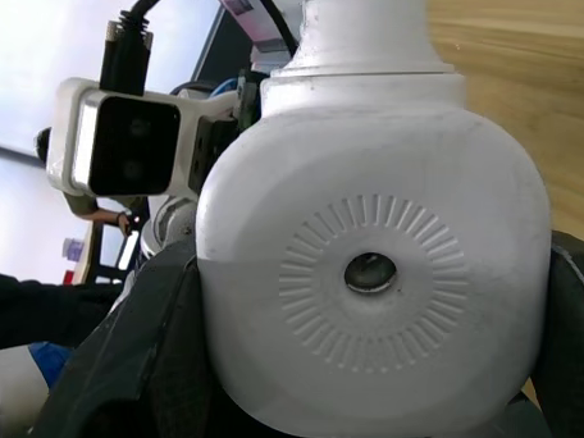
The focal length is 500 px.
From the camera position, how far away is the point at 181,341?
7.2 centimetres

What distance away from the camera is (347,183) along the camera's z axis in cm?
7.4

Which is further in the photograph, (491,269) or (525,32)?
(525,32)

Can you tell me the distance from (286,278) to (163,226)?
0.804ft

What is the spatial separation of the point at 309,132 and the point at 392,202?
16mm

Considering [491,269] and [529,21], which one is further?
[529,21]

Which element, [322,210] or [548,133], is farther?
[548,133]

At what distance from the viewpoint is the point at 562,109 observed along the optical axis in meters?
0.357

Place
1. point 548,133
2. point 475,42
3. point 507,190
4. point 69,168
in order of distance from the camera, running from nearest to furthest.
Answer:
1. point 507,190
2. point 69,168
3. point 548,133
4. point 475,42

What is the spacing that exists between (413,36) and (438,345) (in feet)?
0.163

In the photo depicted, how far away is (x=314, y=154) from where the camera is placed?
2.88 inches

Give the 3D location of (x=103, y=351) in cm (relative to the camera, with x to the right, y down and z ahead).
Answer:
(-2.3, 1.6, 6.4)

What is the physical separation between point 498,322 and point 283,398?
0.036m

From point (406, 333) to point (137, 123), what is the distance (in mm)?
156

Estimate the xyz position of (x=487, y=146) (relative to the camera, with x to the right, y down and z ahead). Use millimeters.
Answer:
(29, -11, 72)

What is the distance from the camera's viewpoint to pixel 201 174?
224 mm

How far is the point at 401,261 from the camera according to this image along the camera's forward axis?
77mm

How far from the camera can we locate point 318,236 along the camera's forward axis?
0.076 m

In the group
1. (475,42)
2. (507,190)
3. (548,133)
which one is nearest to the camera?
(507,190)

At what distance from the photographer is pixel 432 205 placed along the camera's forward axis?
7.4 cm

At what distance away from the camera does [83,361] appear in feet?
0.210

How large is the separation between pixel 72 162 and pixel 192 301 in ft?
0.474

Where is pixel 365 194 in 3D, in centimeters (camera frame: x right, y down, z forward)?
(1.1, -0.4, 7.4)
